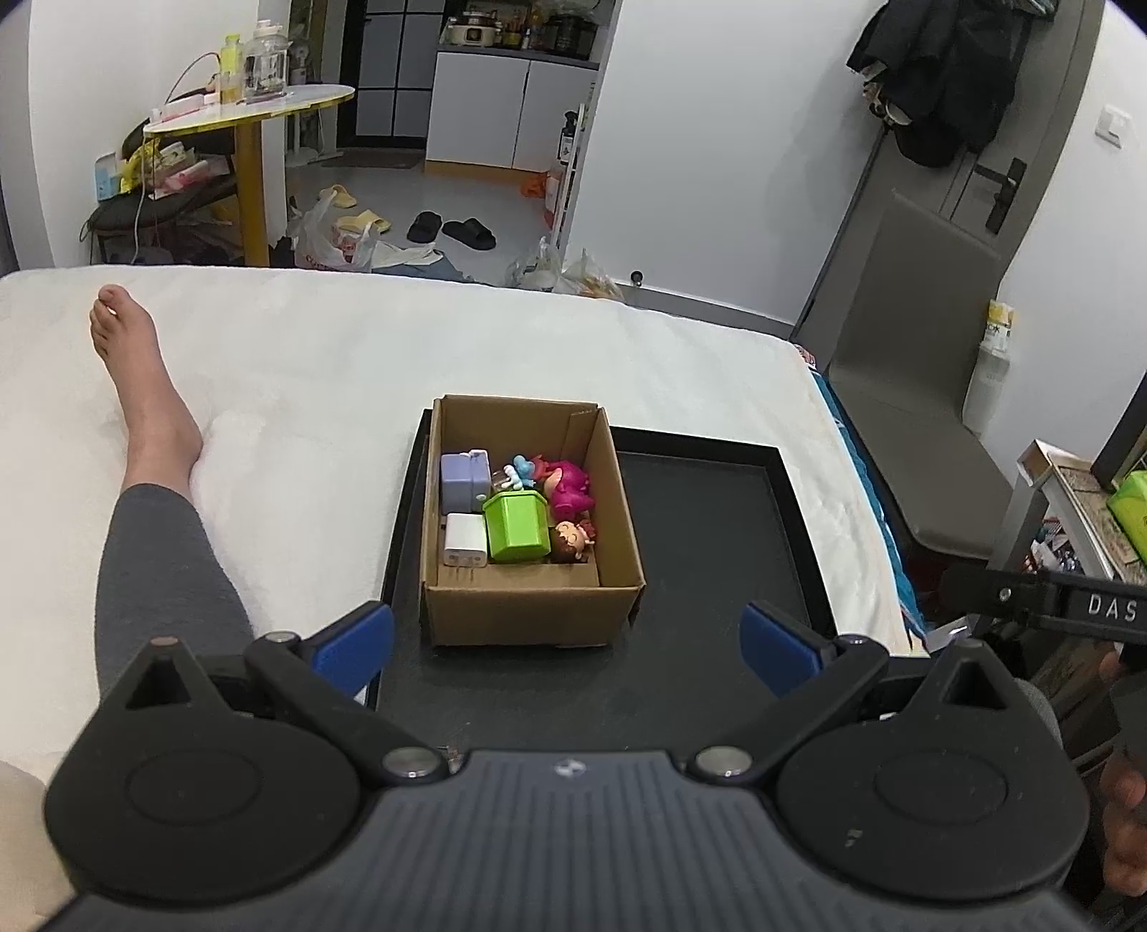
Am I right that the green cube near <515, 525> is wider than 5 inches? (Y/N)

N

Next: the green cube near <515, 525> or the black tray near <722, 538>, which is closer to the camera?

green cube

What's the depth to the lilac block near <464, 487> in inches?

17.9

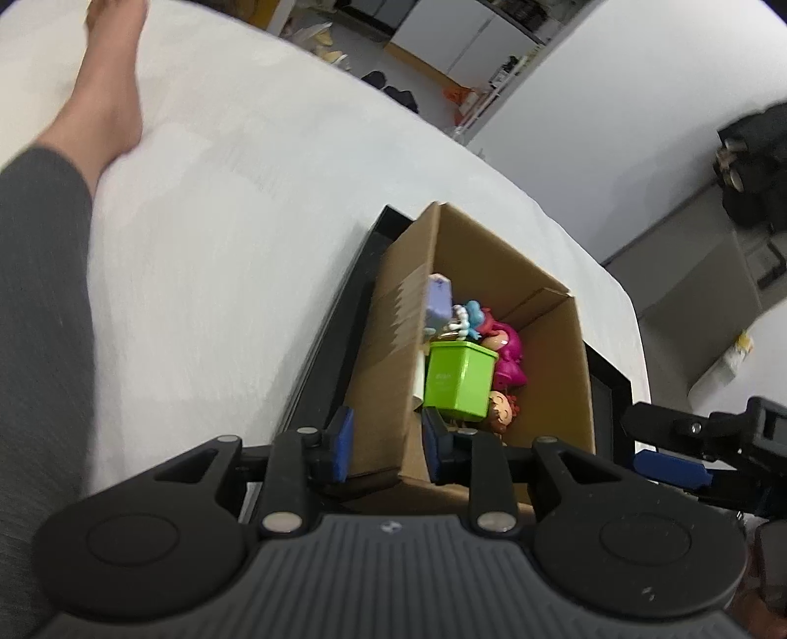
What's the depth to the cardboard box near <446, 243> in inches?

10.6

